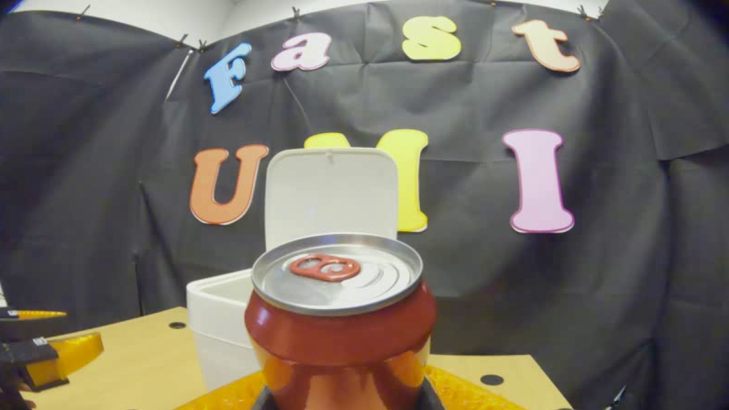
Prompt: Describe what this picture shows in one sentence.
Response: A red and silver drink can is held up close to the camera, with an open white container on a wooden table behind it and colourful letters reading "Fast UMI" on a black backdrop.

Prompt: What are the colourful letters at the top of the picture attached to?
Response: A black cloth backdrop

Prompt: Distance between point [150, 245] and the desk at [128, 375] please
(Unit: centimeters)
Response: The 3D distance between point [150, 245] and the desk at [128, 375] comes to 71.9 cm.

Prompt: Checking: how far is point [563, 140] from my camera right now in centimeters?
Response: The z-distance from the camera to point [563, 140] is 64.2 cm.

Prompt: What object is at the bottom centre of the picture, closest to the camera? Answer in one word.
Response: Can

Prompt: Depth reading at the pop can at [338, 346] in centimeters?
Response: The depth of the pop can at [338, 346] is 7.2 cm.

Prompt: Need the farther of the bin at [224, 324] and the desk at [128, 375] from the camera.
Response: Looking at the bin at [224, 324] and the desk at [128, 375], the one further back is the desk.

